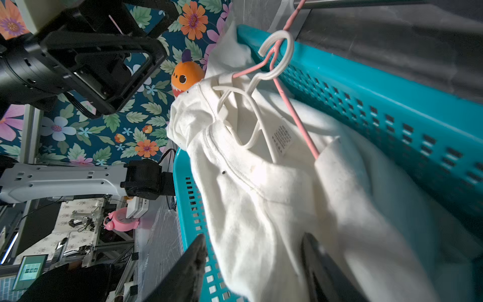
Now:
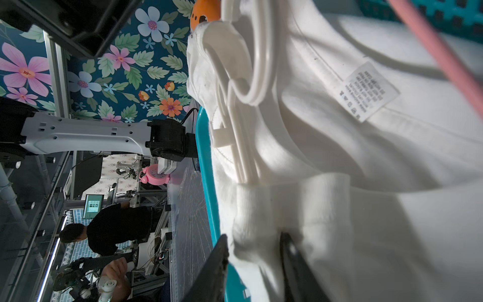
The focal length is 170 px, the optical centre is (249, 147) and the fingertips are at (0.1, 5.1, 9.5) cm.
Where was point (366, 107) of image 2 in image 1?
[284, 146]
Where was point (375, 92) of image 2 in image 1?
[287, 137]
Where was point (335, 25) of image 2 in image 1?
[267, 98]
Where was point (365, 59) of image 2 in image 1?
[282, 118]
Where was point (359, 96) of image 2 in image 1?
[280, 139]
